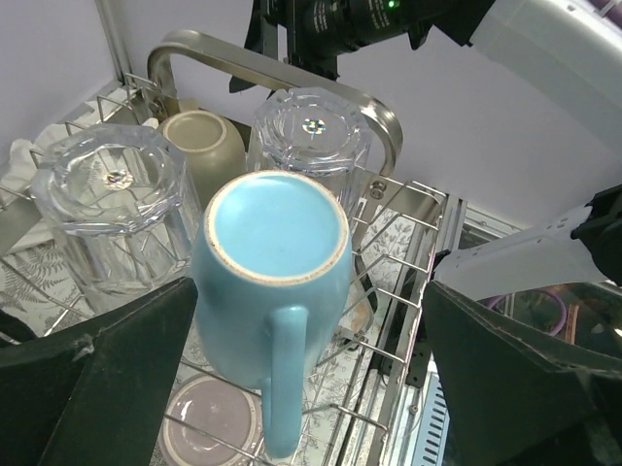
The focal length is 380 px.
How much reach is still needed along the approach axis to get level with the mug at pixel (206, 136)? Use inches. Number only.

5.1

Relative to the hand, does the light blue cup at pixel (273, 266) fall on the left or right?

left

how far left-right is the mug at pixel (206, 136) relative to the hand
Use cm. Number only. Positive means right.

-6.7

